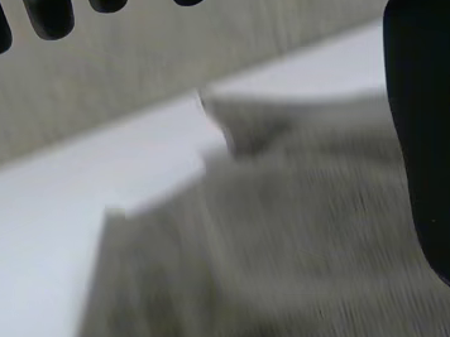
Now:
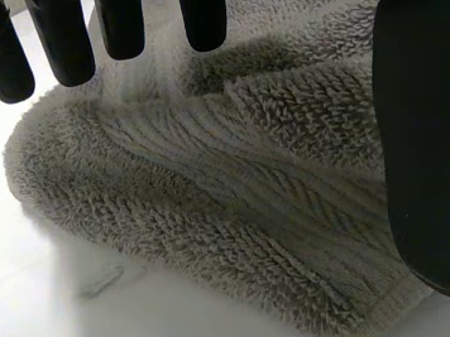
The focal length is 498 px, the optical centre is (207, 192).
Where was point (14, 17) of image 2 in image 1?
[18, 162]
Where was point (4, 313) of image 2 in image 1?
out of view
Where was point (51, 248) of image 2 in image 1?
out of view
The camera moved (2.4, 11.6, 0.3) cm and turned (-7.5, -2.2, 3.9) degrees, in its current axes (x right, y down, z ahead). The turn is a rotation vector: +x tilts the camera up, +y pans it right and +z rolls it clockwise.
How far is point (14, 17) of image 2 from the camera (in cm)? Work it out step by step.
In image 1: (18, 162)
Lens distortion: small
With the camera's turn undone = (18, 162) rotated by (7.5, 2.2, -3.9) degrees = (33, 109)
Parallax in y = 109 - 17 = 92 px
Pixels from centre = 109 - 192 = -83 px
Depth = (focal length * move down - pixels from centre * move ahead) / parallax = (498 * 11.6 - (-83) * 0.3) / 92 = (5776.8 - (-24.9)) / 92 = 5801.7 / 92 = 63.1 cm
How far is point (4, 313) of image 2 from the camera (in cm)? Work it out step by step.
In image 1: out of view, so can't triangulate
Depth ~ 17.5 cm
